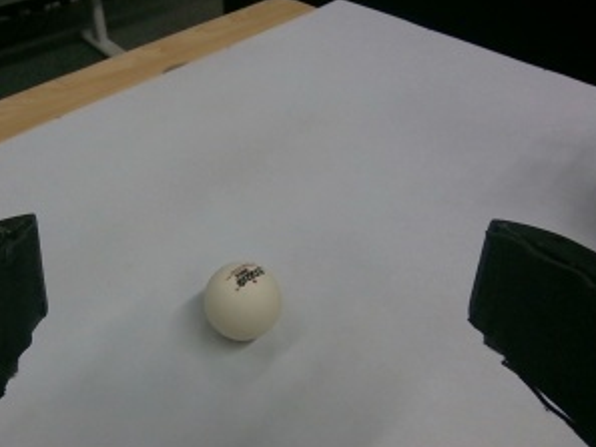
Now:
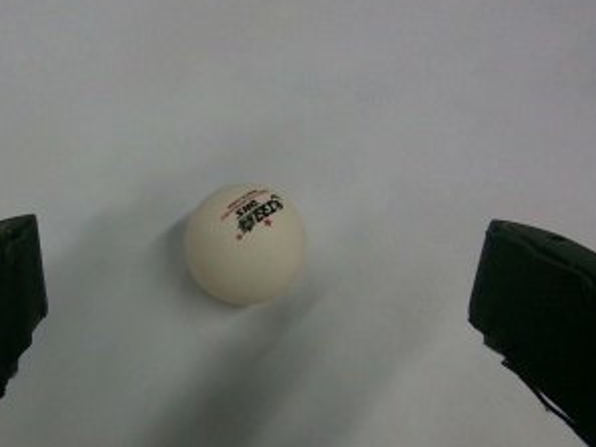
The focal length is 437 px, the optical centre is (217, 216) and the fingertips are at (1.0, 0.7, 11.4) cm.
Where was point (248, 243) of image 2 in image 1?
[243, 293]
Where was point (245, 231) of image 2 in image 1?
[241, 286]
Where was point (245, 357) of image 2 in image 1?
[243, 379]
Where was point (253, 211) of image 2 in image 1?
[246, 275]
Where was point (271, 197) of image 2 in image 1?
[257, 267]
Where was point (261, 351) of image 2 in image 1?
[255, 375]
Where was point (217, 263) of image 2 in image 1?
[224, 307]
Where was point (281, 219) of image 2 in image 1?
[263, 280]
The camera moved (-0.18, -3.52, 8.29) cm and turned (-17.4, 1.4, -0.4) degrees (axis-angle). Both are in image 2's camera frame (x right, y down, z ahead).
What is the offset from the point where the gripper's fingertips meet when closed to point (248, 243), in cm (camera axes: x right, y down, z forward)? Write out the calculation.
In image 1: (243, 293)
Lens distortion: small
Without the rotation = (243, 293) rotated by (17.4, -1.4, 0.4) degrees = (232, 159)
Parallax in y = 159 - 243 = -84 px
Pixels from centre = 159 - 216 = -57 px
Depth = (focal length * move down - pixels from centre * move ahead) / parallax = (437 * (-3.52) - (-57) * 8.29) / (-84) = (-1538.24 - (-472.53)) / (-84) = -1065.71 / (-84) = 12.7 cm
Right of the camera = (x - centre x) * depth / focal length = (248 - 217) * 12.7 / 437 = 0.9 cm
Down from the camera = (y - centre y) * depth / focal length = (243 - 216) * 12.7 / 437 = 0.8 cm
Offset = (right, down, depth) - fingertips = (0.9, 0.8, 12.7) - (1.0, 0.7, 11.4) = (-0.1, 0.1, 1.3) cm
If I closed now, would that point be between the fingertips? maybe
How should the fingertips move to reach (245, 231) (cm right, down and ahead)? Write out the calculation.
In image 1: (241, 286)
Lens distortion: small
Without the rotation = (241, 286) rotated by (17.4, -1.4, 0.4) degrees = (230, 152)
Parallax in y = 152 - 231 = -79 px
Pixels from centre = 152 - 216 = -64 px
Depth = (focal length * move down - pixels from centre * move ahead) / parallax = (437 * (-3.52) - (-64) * 8.29) / (-79) = (-1538.24 - (-530.56)) / (-79) = -1007.68 / (-79) = 12.8 cm
Right of the camera = (x - centre x) * depth / focal length = (245 - 217) * 12.8 / 437 = 0.8 cm
Down from the camera = (y - centre y) * depth / focal length = (231 - 216) * 12.8 / 437 = 0.4 cm
Offset = (right, down, depth) - fingertips = (0.8, 0.4, 12.8) - (1.0, 0.7, 11.4) = (-0.2, -0.3, 1.4) cm
If I closed now, would that point be between the fingertips? maybe
